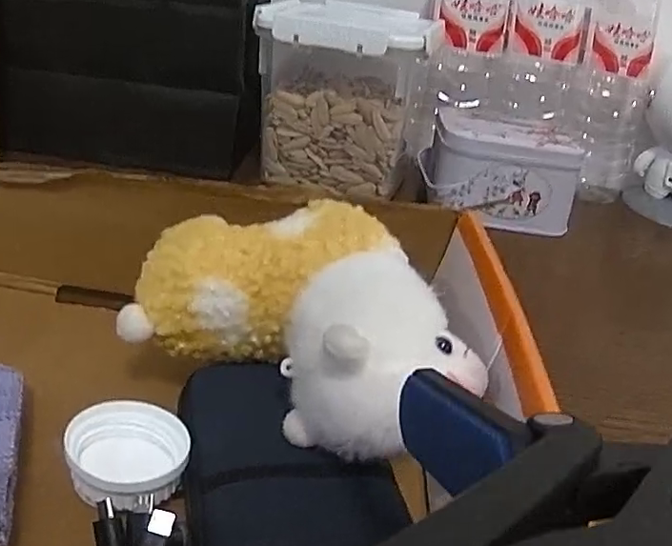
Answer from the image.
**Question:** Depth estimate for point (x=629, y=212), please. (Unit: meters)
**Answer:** 0.561 m

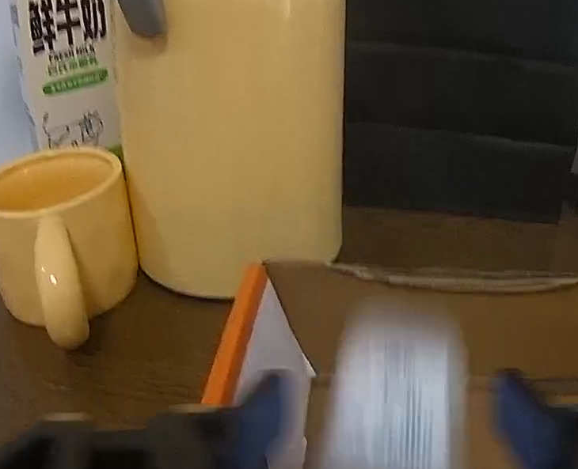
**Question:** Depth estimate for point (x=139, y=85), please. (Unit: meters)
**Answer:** 0.305 m

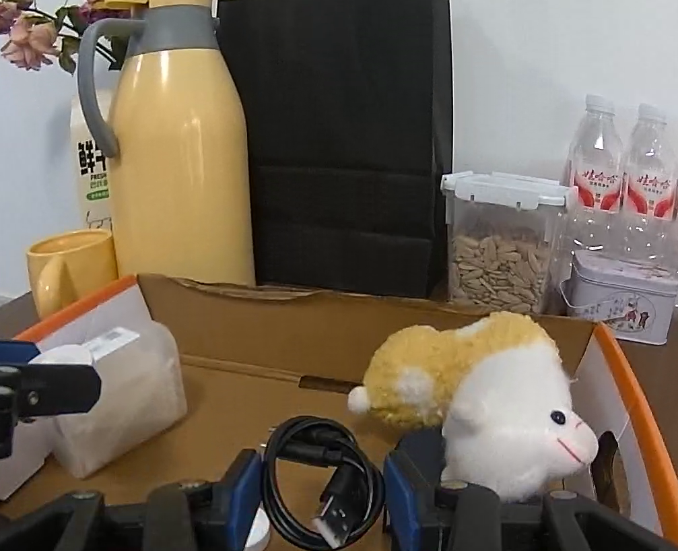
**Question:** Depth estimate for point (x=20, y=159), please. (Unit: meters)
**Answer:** 0.827 m

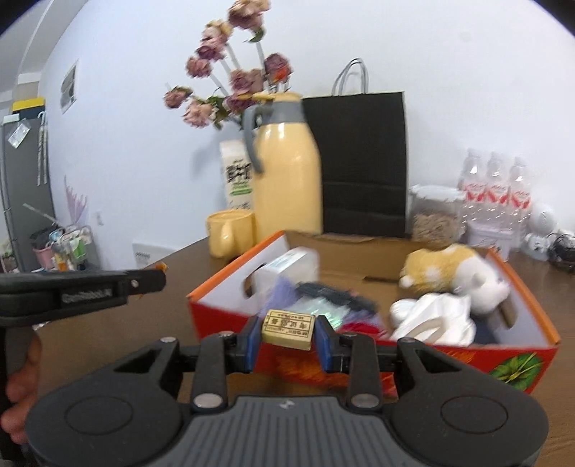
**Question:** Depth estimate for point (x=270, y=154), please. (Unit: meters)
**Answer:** 0.450 m

